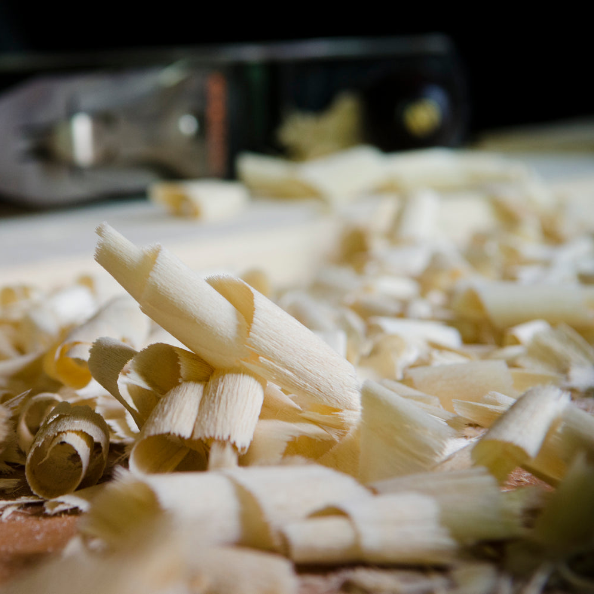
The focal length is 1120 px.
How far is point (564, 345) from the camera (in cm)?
32.7
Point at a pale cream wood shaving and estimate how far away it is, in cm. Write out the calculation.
Position in the image: (373, 532)
Edges: (283, 536), (446, 530)
Size in pixels = √((446 - 283)² + (536 - 530)²) = 163 px
Actual size ≈ 3.2 cm
Depth = focal length × actual size / size in pixels = 1120 × 3.2 / 163 = 22.0 cm
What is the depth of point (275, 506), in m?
0.223
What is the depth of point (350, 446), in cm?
25.5
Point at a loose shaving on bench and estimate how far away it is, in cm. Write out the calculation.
Position in the image: (228, 322)
Edges: (97, 247), (359, 398)
Size in pixels = √((359 - 97)² + (398 - 247)²) = 302 px
Actual size ≈ 6.9 cm
Depth = focal length × actual size / size in pixels = 1120 × 6.9 / 302 = 25.6 cm
